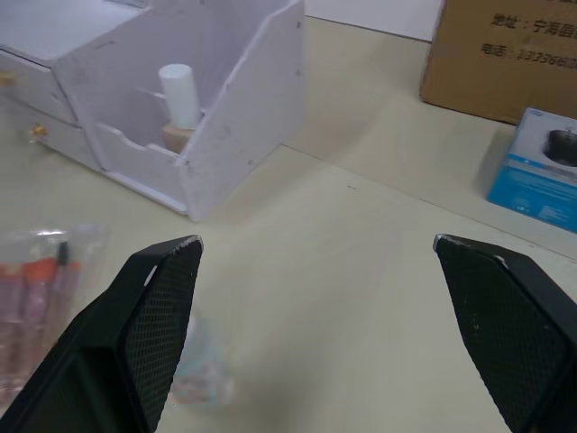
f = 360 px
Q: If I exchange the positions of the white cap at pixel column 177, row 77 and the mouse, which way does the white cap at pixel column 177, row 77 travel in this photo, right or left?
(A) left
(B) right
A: B
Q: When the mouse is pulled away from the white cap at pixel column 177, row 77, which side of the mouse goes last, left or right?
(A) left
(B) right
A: A
